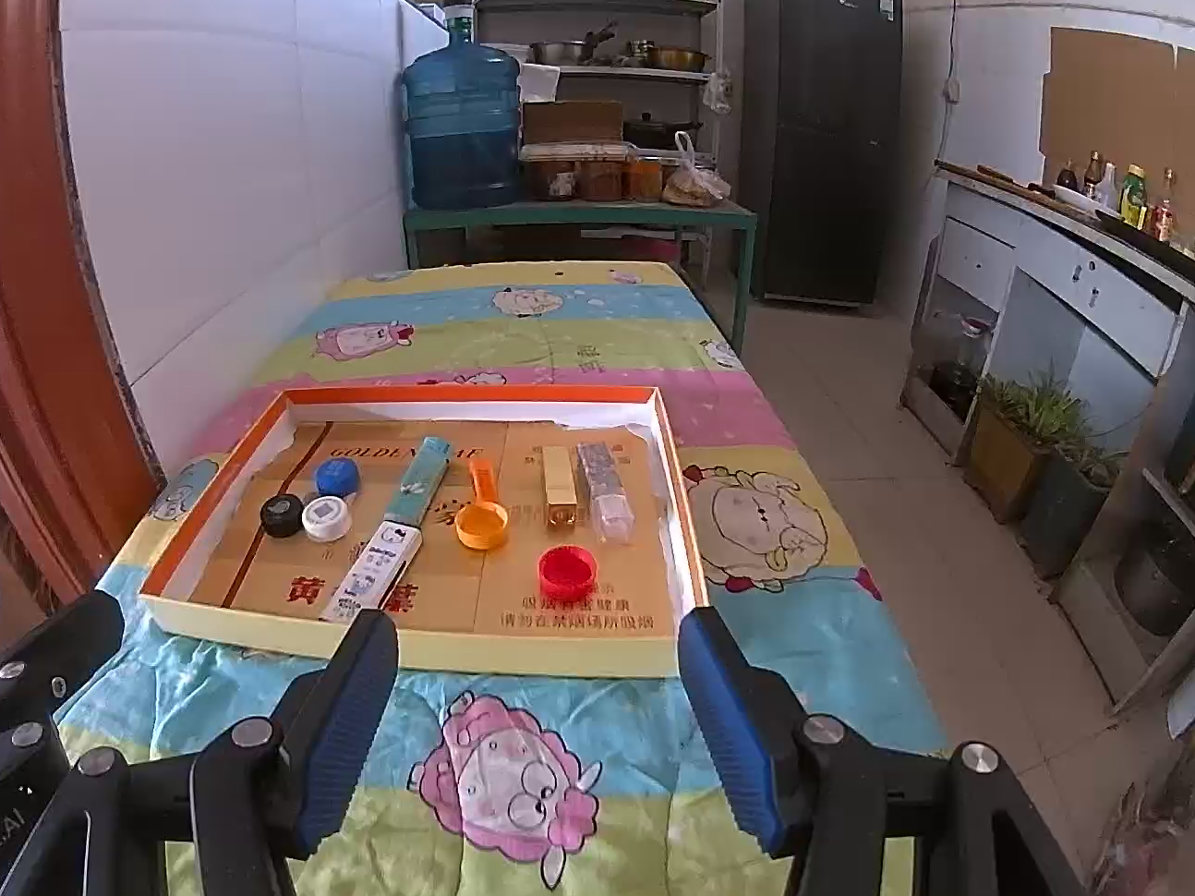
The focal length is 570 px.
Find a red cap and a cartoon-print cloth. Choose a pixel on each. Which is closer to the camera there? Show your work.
Red cap: at (565, 569), depth ≈ 30.2 cm
Cartoon-print cloth: at (539, 853), depth ≈ 18.8 cm
Comparison: 18.8 < 30.2
Closer: cartoon-print cloth
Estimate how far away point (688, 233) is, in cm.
213.1
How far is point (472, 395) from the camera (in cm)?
42.8
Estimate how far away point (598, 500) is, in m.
0.33
